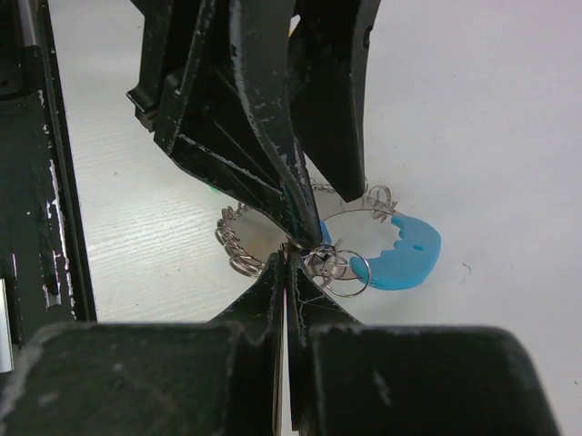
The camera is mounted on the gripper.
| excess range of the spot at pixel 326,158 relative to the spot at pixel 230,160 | 3 centimetres |
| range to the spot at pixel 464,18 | 37 centimetres |
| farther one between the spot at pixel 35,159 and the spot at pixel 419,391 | the spot at pixel 35,159 |
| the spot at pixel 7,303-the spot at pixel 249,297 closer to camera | the spot at pixel 249,297 |
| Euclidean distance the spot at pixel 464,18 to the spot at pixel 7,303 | 50 centimetres |
